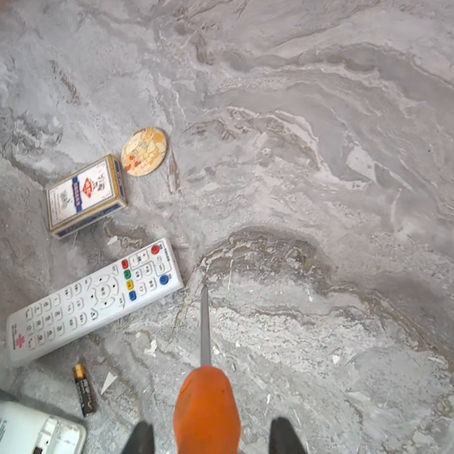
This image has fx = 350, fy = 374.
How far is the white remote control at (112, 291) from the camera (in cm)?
34.0
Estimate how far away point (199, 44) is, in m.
0.441
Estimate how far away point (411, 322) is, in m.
0.260
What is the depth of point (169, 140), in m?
0.399
